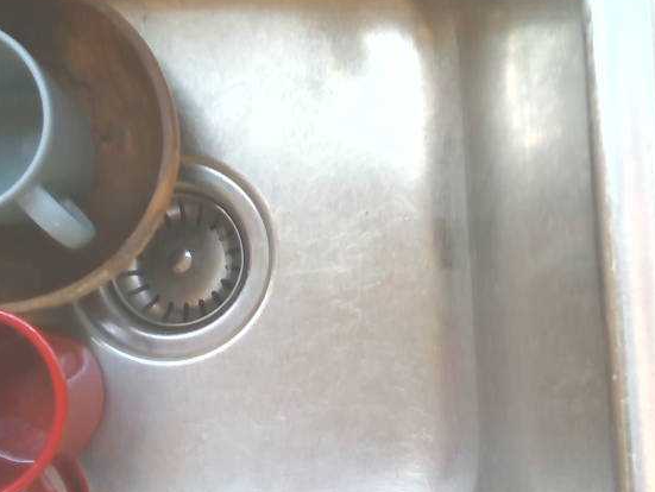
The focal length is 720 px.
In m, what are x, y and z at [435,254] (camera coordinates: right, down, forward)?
(0.041, 0.003, 0.273)

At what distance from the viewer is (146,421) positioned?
26.8 cm

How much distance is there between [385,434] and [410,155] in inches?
4.16

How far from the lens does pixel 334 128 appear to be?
0.909 feet

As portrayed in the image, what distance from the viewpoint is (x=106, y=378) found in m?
0.266

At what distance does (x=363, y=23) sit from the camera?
27.8 centimetres

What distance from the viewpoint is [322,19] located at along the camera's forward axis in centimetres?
27.8

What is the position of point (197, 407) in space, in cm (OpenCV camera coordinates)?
(-4.8, 6.0, 26.8)

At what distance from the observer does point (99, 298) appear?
0.273 metres

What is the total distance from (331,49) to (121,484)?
0.180m

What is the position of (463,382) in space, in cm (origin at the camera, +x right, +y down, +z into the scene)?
(5.1, 5.1, 26.9)

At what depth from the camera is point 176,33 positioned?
0.914ft

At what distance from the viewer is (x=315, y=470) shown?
267 mm

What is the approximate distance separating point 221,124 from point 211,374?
95 millimetres

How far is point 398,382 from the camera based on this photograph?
270 mm

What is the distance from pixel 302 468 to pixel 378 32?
0.549 feet

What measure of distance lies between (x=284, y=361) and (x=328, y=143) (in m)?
0.085
